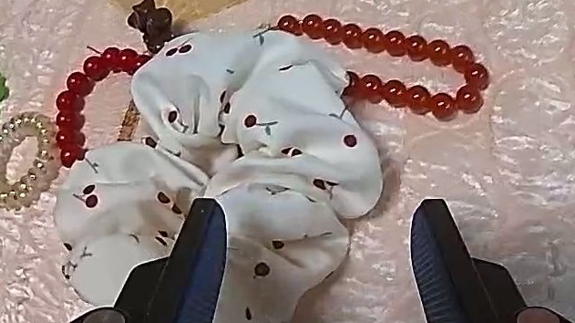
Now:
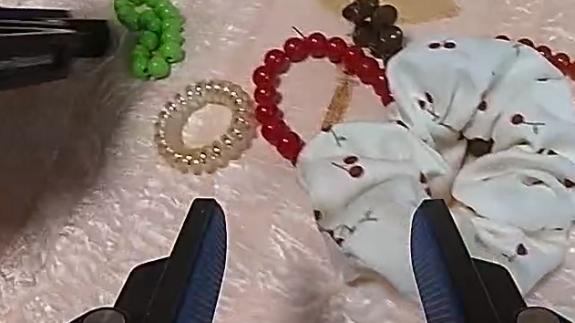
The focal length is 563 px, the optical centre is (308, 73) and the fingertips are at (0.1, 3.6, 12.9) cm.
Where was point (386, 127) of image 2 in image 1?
[134, 146]
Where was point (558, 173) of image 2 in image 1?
[306, 174]
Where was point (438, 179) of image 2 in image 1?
[182, 195]
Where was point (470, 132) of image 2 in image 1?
[224, 137]
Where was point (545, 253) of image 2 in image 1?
[306, 265]
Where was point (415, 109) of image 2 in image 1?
[162, 122]
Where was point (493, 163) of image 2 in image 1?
[235, 173]
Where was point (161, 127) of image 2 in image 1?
out of view
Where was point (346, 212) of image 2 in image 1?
[79, 246]
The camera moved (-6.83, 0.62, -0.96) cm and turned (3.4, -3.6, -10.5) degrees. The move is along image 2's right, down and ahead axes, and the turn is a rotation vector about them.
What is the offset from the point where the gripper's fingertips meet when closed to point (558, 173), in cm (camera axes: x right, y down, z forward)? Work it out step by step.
Same point in image 1: (306, 174)
Lens distortion: too large to triangulate
Depth by eye ≈ 14.5 cm
Right of the camera ≈ 7.0 cm
Down from the camera ≈ 2.8 cm
Offset = (right, down, depth) − fingertips = (7.0, 2.8, 14.5) − (0.1, 3.6, 12.9) = (6.9, -0.8, 1.6) cm
Between the fingers? no
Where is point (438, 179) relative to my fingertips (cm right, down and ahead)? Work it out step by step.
Same point in image 1: (182, 195)
Lens distortion: small
With the camera's turn undone = (182, 195) rotated by (-3.4, 3.6, 10.5) degrees = (194, 206)
Shift in x = 194 − 438 = -244 px
Pixels from centre = 194 − 308 = -114 px
Depth = (focal length × move right − pixels from centre × move ahead) / shift = (563 × (-6.83) − (-114) × (-0.96)) / (-244) = (-3845.29 − 109.44) / (-244) = -3954.73 / (-244) = 16.2 cm
Right of the camera ≈ 3.9 cm
Down from the camera ≈ 3.1 cm
Offset = (right, down, depth) − fingertips = (3.9, 3.1, 16.2) − (0.1, 3.6, 12.9) = (3.8, -0.5, 3.3) cm
Between the fingers? no
